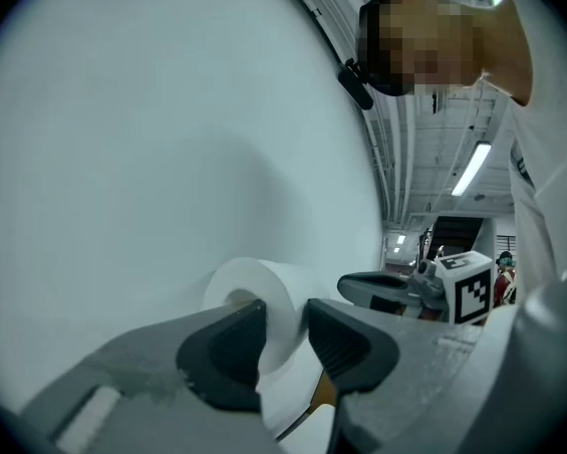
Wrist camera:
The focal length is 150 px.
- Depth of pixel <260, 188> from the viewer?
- 32.4 cm
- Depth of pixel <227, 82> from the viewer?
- 22.6 cm
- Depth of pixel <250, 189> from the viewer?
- 30.2 cm
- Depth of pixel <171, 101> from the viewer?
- 15.9 cm
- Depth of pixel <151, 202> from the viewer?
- 16.6 cm
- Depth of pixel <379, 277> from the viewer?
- 20.2 cm
